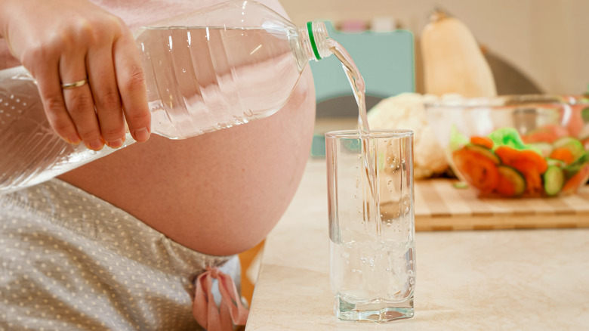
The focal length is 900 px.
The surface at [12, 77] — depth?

0.717 metres

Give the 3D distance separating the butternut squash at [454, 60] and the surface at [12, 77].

0.848 metres

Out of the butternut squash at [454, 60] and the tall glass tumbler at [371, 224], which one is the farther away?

the butternut squash

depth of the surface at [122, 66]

0.599 metres

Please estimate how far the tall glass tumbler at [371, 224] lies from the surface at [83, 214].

0.253 metres

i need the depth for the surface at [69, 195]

0.759 metres

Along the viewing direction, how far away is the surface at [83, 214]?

0.763 metres

